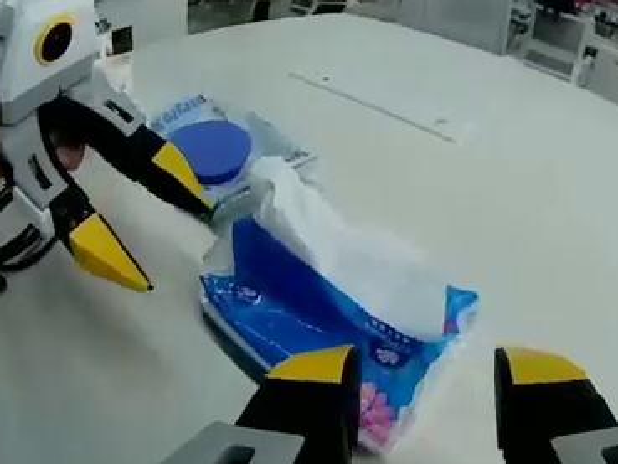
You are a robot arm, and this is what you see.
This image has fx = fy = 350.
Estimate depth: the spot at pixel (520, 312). Roughly 8.0 in.
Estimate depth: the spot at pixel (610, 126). Roughly 18.2 in.
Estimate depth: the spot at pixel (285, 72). Roughly 21.2 in.
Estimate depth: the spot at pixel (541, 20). Roughly 74.8 in.
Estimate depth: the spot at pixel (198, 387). Roughly 7.0 in.
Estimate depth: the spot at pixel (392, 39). Roughly 30.2 in.
